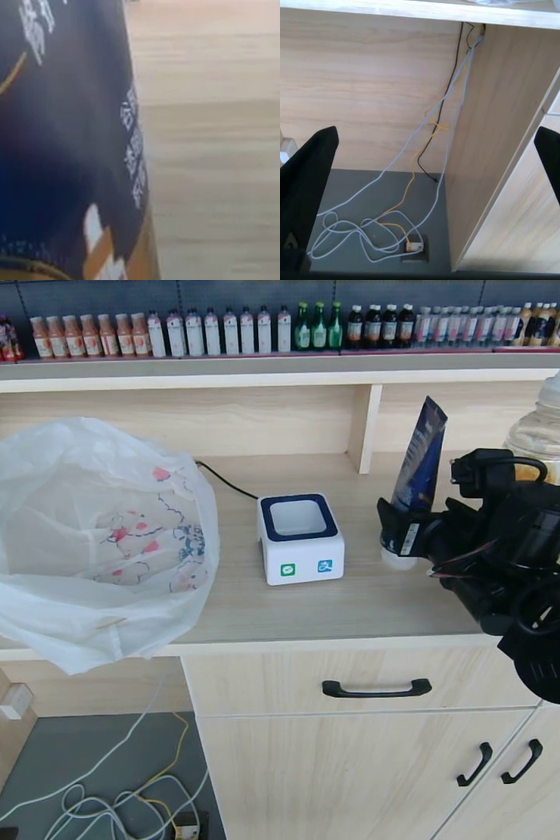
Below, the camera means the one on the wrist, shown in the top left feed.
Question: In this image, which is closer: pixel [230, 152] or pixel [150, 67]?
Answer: pixel [230, 152]

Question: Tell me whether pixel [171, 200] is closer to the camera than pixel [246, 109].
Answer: yes

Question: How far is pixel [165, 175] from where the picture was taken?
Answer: 217 millimeters

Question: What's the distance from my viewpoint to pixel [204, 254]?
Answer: 187 millimeters

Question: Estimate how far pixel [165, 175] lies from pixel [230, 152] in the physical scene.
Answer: 30 millimeters

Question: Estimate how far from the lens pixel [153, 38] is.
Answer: 299 millimeters

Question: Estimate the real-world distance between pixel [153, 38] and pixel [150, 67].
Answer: 29 millimeters

